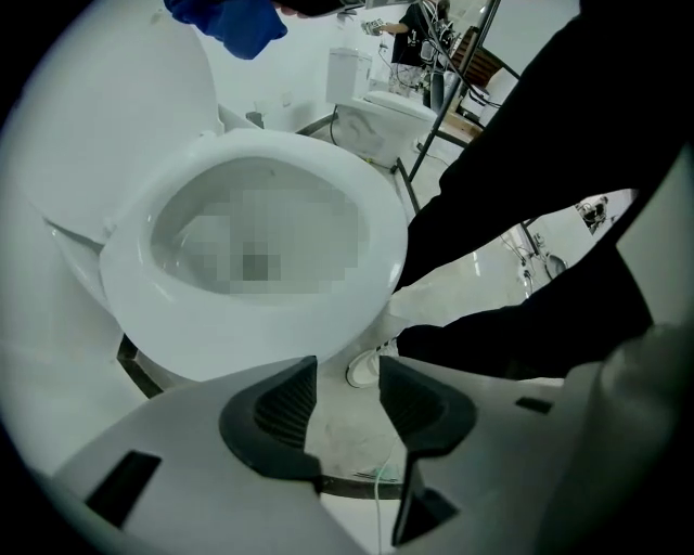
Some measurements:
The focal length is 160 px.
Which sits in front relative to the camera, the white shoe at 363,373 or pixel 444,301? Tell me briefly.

The white shoe at 363,373, by the look of it.

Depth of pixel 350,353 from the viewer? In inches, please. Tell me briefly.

21.4 inches from the camera.

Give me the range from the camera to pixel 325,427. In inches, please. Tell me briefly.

About 17.5 inches.

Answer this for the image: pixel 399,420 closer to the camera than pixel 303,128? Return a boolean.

true

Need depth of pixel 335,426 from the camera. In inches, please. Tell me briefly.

I'd say 17.7 inches.

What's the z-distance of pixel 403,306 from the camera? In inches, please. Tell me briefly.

25.4 inches, roughly.

